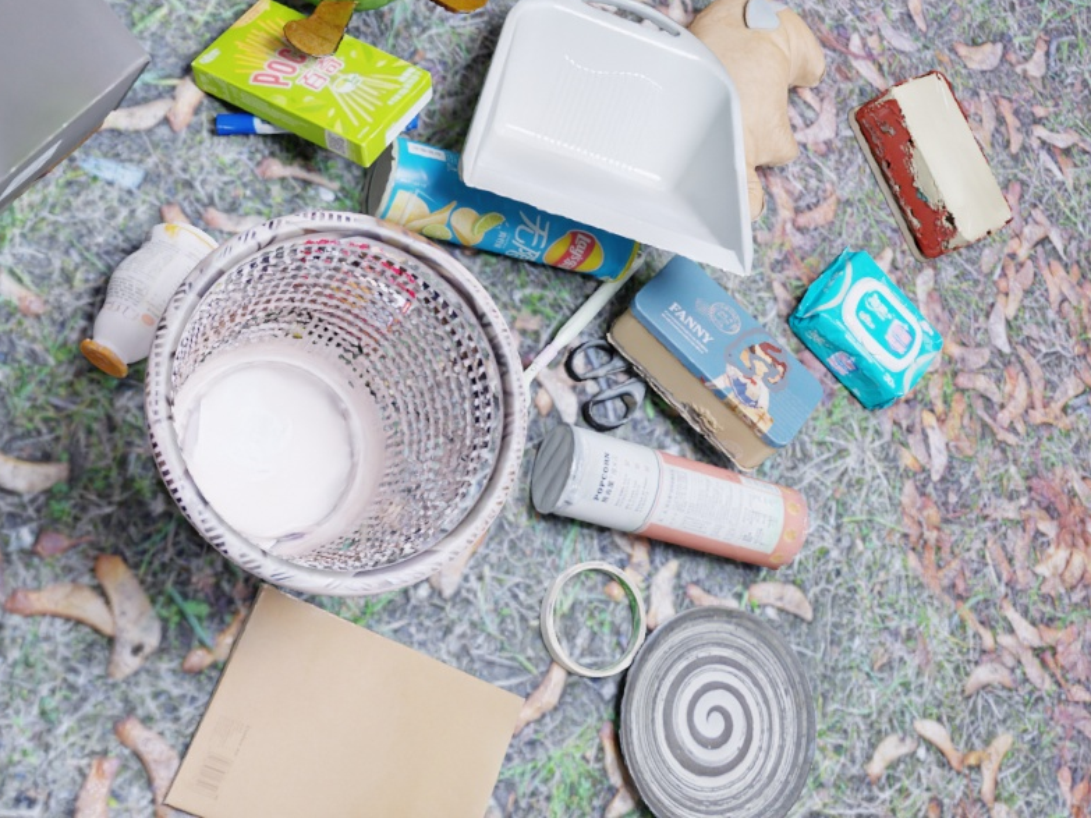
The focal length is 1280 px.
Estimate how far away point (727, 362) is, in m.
1.004
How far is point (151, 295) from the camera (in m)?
0.825
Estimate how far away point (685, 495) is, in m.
0.963
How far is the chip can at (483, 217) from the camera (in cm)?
99.6
